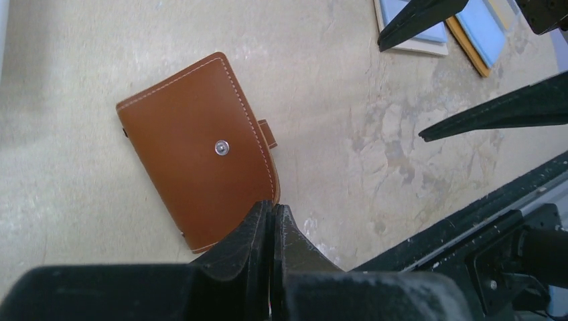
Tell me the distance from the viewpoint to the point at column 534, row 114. 0.133 metres
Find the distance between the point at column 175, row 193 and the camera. 0.173 metres
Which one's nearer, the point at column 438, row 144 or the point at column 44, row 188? the point at column 44, row 188
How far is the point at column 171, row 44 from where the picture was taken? 0.203 metres
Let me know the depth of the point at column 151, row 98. 0.164 metres
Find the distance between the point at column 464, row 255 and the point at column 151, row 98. 0.341 metres
